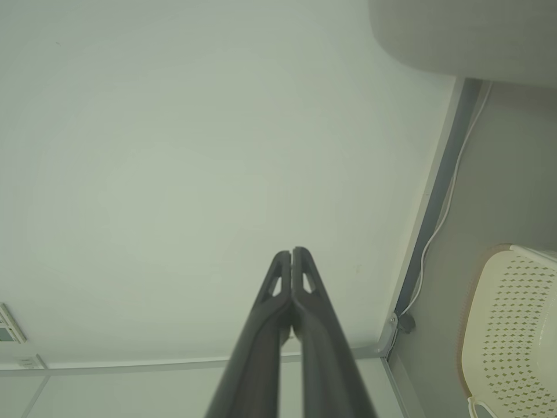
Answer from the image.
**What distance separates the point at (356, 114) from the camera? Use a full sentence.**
The depth of the point at (356, 114) is 69.3 centimetres.

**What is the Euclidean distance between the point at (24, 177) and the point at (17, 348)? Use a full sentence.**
The segment joining the point at (24, 177) and the point at (17, 348) has a length of 64.4 centimetres.

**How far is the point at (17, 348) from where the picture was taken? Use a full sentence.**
From where the picture was taken, the point at (17, 348) is about 91.0 centimetres away.

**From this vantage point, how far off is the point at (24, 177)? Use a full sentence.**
In this image, the depth of the point at (24, 177) is roughly 68.3 centimetres.

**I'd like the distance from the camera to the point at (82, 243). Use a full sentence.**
The point at (82, 243) has a depth from the camera of 77.2 centimetres.

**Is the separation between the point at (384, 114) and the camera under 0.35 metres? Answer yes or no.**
no

